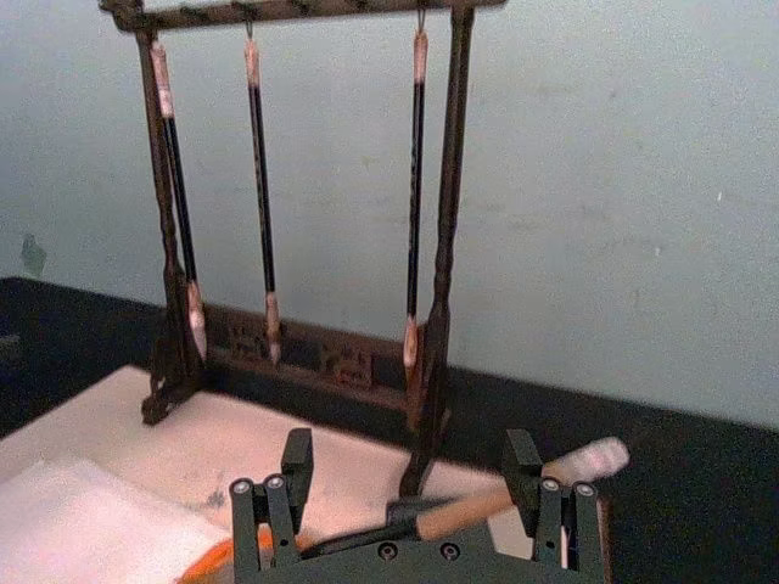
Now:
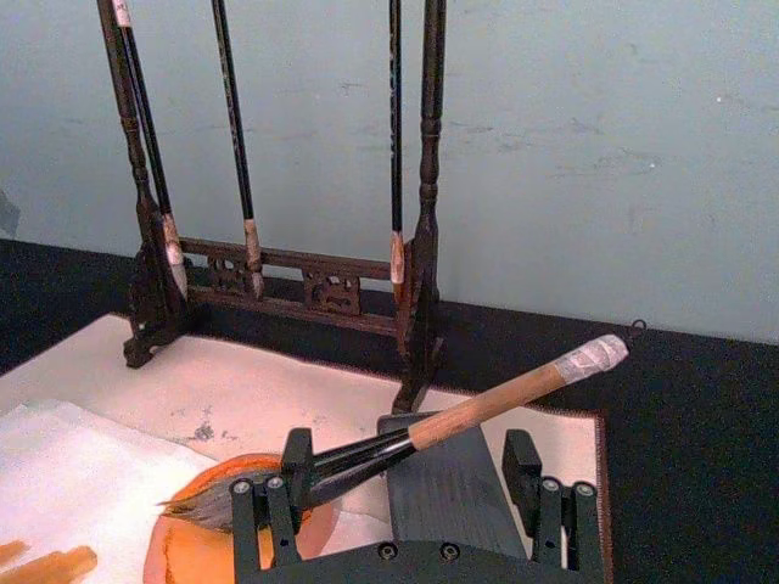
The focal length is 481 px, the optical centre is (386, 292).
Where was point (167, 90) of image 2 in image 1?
[197, 154]
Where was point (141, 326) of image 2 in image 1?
[160, 384]
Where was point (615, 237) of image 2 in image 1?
[621, 316]
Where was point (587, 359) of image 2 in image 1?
[589, 461]
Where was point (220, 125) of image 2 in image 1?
[247, 190]
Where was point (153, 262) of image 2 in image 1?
[176, 325]
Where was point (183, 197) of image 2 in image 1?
[205, 252]
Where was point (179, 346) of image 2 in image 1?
[195, 403]
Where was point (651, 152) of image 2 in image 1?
[656, 239]
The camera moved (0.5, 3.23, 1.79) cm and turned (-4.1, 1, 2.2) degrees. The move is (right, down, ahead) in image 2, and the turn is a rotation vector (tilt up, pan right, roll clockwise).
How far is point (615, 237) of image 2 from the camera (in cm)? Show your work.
Match in image 1: (621, 316)
Lens distortion: small
Corrected for the turn = (621, 316) rotated by (4.1, -1, -2.2) degrees = (611, 273)
Parallax in y = 273 − 237 = 36 px
Pixels from centre = 273 − 292 = -19 px
Depth = (focal length × move down − pixels from centre × move ahead) ÷ parallax = (481 × 3.23 − (-19) × 1.79) ÷ 36 = (1553.63 − (-34.01)) ÷ 36 = 1587.64 ÷ 36 = 44.1 cm
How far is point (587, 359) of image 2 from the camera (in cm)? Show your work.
Match in image 1: (589, 461)
Lens distortion: small
Corrected for the turn = (589, 461) rotated by (4.1, -1, -2.2) degrees = (580, 415)
Parallax in y = 415 − 359 = 56 px
Pixels from centre = 415 − 292 = 123 px
Depth = (focal length × move down − pixels from centre × move ahead) ÷ parallax = (481 × 3.23 − 123 × 1.79) ÷ 56 = (1553.63 − 220.17) ÷ 56 = 1333.46 ÷ 56 = 23.8 cm
